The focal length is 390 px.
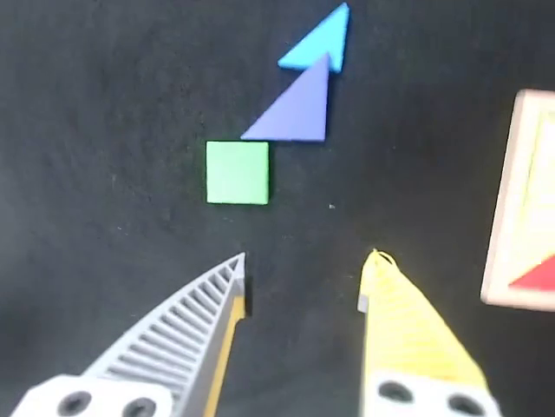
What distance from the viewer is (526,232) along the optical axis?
220mm

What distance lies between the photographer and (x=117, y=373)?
8.0cm

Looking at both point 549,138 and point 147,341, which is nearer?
point 147,341

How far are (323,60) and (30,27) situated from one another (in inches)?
6.79

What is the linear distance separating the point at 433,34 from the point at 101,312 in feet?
0.841

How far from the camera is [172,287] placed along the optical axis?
24.6 centimetres

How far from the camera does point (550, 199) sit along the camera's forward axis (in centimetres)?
21.7

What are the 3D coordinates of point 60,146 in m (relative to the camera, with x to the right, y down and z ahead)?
(-0.126, -0.035, 0.240)

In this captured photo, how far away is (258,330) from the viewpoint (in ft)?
0.803

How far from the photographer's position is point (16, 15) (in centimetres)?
23.1

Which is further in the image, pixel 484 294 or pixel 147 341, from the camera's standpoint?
pixel 484 294

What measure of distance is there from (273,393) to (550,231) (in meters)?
0.189

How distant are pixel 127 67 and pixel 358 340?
0.699 feet

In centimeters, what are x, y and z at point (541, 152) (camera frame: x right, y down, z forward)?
(14.8, -2.7, 21.3)

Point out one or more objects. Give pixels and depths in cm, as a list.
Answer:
- green square (238, 173): 22.3 cm
- blue triangle (321, 42): 21.5 cm
- purple triangle (297, 111): 21.9 cm

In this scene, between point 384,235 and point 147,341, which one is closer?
point 147,341

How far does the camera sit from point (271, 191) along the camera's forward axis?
23.2 centimetres

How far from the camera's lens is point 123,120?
235 millimetres
